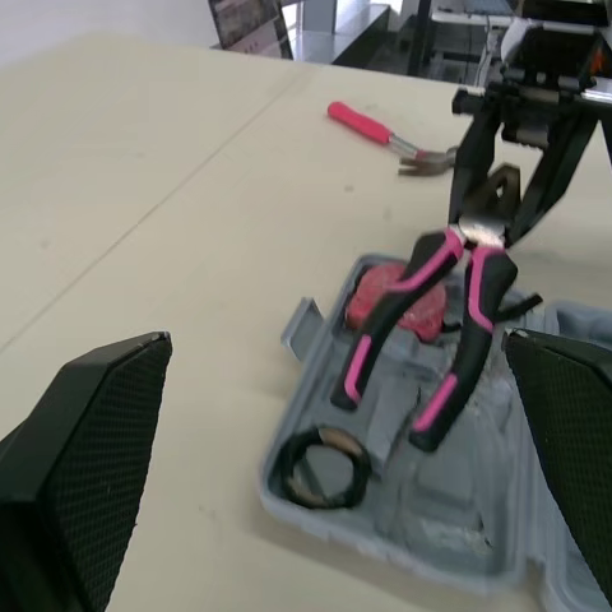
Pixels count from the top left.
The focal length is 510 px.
Question: Exceeds 0.1 meters in width: the black tape roll seen at x=333, y=439? True or false?
Answer: false

Question: Looking at this photo, what's the depth of the black tape roll seen at x=333, y=439 in m? Answer in a sentence.
Answer: The camera is separated from the black tape roll seen at x=333, y=439 by 0.25 meters.

Question: How much distance lies between the black tape roll seen at x=333, y=439 and the tool case seen at x=460, y=515, point to point in m? Answer in a sentence.
Answer: The 3D distance between the black tape roll seen at x=333, y=439 and the tool case seen at x=460, y=515 comes to 0.07 meters.

